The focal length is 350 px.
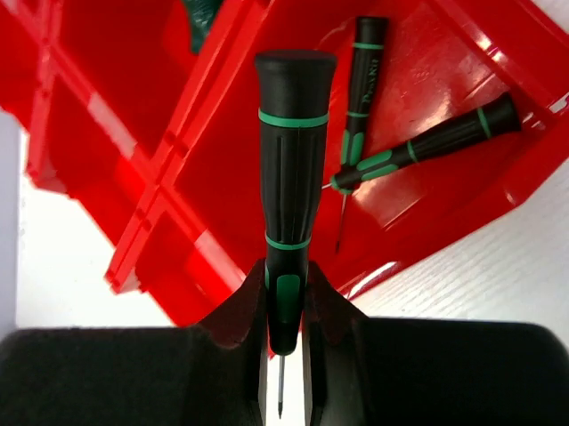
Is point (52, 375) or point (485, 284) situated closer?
point (52, 375)

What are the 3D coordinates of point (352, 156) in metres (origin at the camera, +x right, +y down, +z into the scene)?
(0.039, -0.033, 0.203)

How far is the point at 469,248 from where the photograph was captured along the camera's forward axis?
195mm

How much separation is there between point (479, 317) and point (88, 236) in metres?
0.46

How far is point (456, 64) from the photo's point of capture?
168 mm

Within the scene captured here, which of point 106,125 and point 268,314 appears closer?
point 268,314

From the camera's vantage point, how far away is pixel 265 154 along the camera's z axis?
88mm

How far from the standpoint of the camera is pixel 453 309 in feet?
0.70

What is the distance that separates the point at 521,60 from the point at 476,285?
126 mm

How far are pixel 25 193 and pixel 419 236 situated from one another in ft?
1.97

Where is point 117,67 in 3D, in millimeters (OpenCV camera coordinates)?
(-112, -98, 236)

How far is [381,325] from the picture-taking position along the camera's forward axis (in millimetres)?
35

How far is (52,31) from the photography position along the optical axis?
217 mm

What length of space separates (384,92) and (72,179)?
11.61 inches

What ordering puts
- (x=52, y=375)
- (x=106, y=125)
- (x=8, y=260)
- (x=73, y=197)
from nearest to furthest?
1. (x=52, y=375)
2. (x=106, y=125)
3. (x=73, y=197)
4. (x=8, y=260)

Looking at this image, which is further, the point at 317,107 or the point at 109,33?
the point at 109,33

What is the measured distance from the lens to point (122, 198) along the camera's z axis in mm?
367

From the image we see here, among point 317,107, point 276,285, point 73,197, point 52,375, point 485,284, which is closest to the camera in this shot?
point 52,375

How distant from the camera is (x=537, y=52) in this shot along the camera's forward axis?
12.1 cm

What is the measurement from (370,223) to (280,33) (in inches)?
4.96

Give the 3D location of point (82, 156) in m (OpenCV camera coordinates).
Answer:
(-0.182, -0.050, 0.315)

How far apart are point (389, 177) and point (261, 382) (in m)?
0.15

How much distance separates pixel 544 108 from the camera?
0.399 feet
